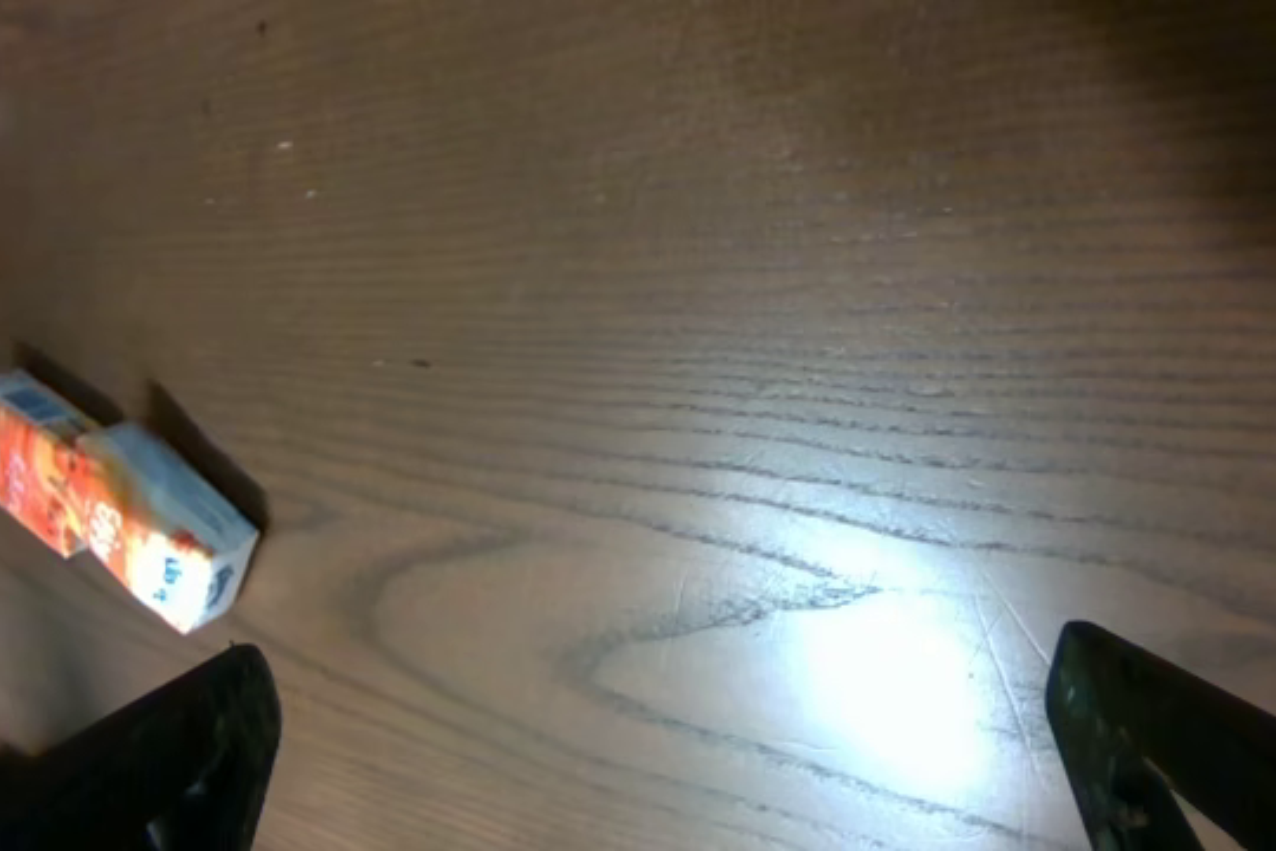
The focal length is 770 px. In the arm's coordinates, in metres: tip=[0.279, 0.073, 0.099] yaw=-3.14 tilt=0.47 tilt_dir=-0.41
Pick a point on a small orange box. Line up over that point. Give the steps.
Small orange box: pixel (24, 426)
Going straight down, the gripper lands at: (834, 463)
Offset right in the picture ≈ -0.329 m
Offset up in the picture ≈ -0.023 m, ignoring height (the point only appears above the landing spot because of the viewpoint)
Picture right, in the arm's axes = (cos(yaw), sin(yaw)) = (cos(-3.14), sin(-3.14)) = (-1.000, -0.002)
Picture up, in the arm's axes = (-sin(yaw), cos(yaw)) = (0.002, -1.000)
Move = offset right · picture right + offset up · picture up = -0.329 · (-1.000, -0.002) + (-0.023) · (0.002, -1.000) = (0.329, 0.024) m
Goal = tip + move = (0.279, 0.073) + (0.329, 0.024) = (0.608, 0.097) m
Distance to move = √(0.329² + 0.024²) = 0.330 m
Lined up before the move (within 0.02 m)? 0.330 ≥ 0.02, so no
